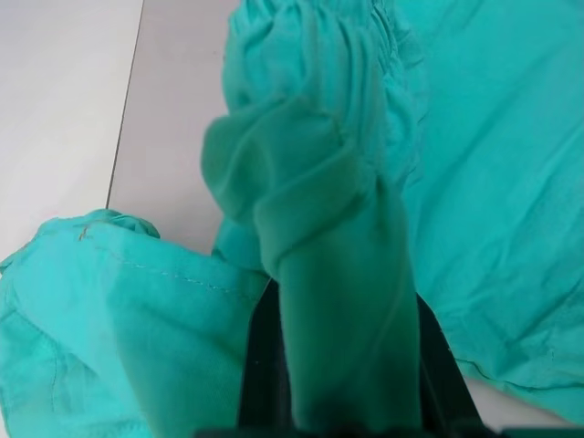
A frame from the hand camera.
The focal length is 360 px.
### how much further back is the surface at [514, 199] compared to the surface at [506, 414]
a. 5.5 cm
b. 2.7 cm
b. 2.7 cm

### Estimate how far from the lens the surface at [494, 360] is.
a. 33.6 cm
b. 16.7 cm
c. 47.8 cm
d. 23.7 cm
b. 16.7 cm

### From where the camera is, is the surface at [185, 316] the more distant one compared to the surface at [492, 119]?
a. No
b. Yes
a. No

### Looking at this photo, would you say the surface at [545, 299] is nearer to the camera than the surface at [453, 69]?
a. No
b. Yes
b. Yes

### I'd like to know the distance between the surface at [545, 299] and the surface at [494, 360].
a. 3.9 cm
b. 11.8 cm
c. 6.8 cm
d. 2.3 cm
a. 3.9 cm

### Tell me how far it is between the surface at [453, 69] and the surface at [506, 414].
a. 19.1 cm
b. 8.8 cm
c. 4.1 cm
a. 19.1 cm

